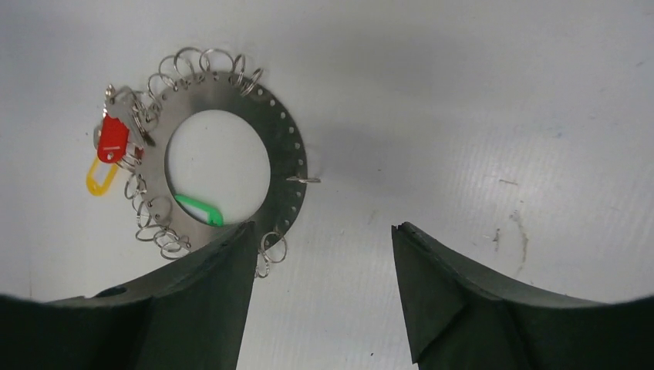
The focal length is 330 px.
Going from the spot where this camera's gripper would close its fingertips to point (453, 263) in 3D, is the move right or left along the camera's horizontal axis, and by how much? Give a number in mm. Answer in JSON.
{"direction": "right", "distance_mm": 36}

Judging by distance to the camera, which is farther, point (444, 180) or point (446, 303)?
point (444, 180)

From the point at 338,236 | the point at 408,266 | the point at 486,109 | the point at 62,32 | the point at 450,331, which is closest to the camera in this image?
the point at 450,331

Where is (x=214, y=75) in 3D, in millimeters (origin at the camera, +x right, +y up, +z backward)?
(-81, 81, -238)

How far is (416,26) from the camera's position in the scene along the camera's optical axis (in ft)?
0.65

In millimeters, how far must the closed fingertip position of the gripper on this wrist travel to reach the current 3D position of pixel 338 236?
87

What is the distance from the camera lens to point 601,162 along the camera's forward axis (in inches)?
7.33

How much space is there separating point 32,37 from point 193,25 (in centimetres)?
15.5

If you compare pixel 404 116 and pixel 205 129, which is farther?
pixel 205 129

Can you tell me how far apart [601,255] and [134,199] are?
1.093 feet

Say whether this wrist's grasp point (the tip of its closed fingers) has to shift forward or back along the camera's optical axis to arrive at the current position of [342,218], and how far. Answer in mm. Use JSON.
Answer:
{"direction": "forward", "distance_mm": 82}

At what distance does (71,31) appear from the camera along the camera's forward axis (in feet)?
0.86

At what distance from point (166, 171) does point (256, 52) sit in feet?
0.38

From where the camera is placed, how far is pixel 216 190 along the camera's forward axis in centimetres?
25.4

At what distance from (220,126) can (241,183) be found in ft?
0.14

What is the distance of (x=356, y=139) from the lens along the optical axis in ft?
0.72

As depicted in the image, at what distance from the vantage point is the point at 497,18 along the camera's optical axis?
187 mm

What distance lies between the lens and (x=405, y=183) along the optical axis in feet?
0.71

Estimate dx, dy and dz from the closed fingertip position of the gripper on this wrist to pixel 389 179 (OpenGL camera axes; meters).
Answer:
(0.042, 0.023, -0.069)

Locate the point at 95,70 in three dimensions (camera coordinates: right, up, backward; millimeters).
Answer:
(-186, 94, -264)

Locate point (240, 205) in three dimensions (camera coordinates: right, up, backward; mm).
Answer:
(-66, -13, -251)

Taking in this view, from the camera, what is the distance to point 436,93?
202 mm

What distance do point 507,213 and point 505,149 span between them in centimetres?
3.9

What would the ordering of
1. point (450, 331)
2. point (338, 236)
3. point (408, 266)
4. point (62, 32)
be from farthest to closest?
point (62, 32)
point (338, 236)
point (408, 266)
point (450, 331)

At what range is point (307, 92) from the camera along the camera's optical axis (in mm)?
223

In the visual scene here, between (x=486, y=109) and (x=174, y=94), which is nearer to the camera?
(x=486, y=109)

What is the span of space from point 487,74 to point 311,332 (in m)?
0.21
